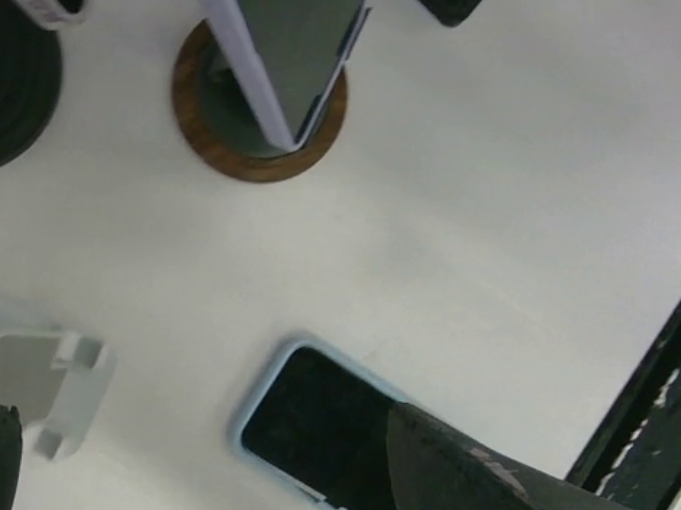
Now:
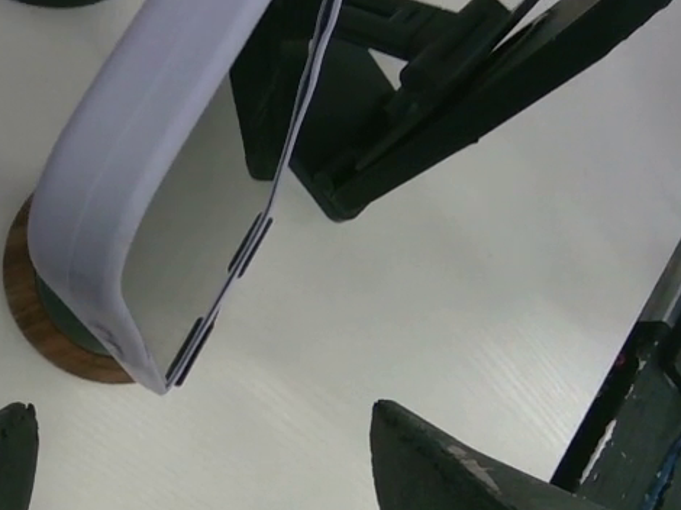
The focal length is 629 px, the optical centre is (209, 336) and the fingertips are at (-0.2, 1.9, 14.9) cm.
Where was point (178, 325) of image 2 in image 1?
[301, 97]
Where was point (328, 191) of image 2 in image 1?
out of view
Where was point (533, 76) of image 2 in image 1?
out of view
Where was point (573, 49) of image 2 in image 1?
out of view
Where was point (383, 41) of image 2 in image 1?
out of view
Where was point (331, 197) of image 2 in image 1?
out of view
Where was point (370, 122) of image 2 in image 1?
out of view
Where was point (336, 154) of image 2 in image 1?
out of view
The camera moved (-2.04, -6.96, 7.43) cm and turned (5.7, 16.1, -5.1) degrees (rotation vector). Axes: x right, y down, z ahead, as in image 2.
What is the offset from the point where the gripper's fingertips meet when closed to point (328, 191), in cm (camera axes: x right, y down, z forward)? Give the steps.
Same point in image 1: out of view, so can't triangulate
Depth: about 28.9 cm
Right of the camera = (x - centre x) * depth / focal length = (328 - 209) * 28.9 / 629 = 5.5 cm
Down from the camera = (y - centre y) * depth / focal length = (191 - 336) * 28.9 / 629 = -6.7 cm
Offset = (right, down, depth) - fingertips = (5.5, -6.7, 28.9) - (-0.2, 1.9, 14.9) = (5.7, -8.6, 14.0) cm
If I closed now, would that point be between the fingertips? no
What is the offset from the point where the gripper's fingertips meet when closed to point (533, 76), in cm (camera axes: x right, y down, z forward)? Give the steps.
Same point in image 1: out of view, so can't triangulate
Depth: about 18.3 cm
Right of the camera: about 9.5 cm
Down from the camera: about -7.7 cm
Offset = (right, down, depth) - fingertips = (9.5, -7.7, 18.3) - (-0.2, 1.9, 14.9) = (9.7, -9.6, 3.4) cm
If I closed now, would that point be between the fingertips? no
